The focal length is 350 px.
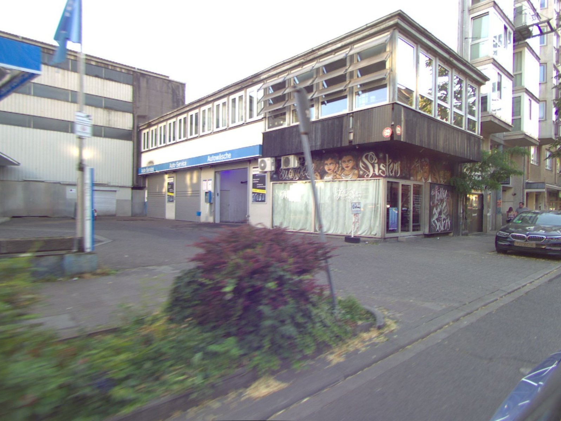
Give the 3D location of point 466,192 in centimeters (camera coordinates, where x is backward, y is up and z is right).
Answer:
(-1771, 87, 900)

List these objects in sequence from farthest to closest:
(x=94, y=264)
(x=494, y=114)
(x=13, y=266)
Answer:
(x=494, y=114) → (x=94, y=264) → (x=13, y=266)

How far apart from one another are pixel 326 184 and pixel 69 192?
61.2 ft

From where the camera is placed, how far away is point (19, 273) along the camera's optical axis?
5.33 metres

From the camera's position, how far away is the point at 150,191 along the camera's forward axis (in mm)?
26421

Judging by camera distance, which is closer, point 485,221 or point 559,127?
point 485,221

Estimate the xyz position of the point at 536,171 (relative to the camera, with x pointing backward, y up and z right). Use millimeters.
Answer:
(-28535, 2896, 19710)

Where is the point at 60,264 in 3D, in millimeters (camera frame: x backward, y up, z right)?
(-5729, -897, -3791)

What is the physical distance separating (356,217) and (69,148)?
20437 millimetres

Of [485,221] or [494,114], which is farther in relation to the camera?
[485,221]

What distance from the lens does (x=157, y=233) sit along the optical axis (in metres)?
13.1

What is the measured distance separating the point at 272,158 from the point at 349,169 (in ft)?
11.0

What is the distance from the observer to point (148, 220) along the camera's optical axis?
2207cm

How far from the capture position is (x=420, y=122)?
12641mm

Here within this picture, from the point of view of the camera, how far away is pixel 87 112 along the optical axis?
600 centimetres

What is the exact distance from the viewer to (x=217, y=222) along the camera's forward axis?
63.8 feet

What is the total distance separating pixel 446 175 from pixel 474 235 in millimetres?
3030

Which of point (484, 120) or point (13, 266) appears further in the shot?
point (484, 120)

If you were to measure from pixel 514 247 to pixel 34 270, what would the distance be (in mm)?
13038

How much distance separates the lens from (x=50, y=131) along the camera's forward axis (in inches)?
876

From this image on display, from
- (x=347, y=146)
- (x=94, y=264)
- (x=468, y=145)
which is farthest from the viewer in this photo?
(x=468, y=145)

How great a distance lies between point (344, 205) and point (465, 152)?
580 centimetres

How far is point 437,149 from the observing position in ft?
45.8
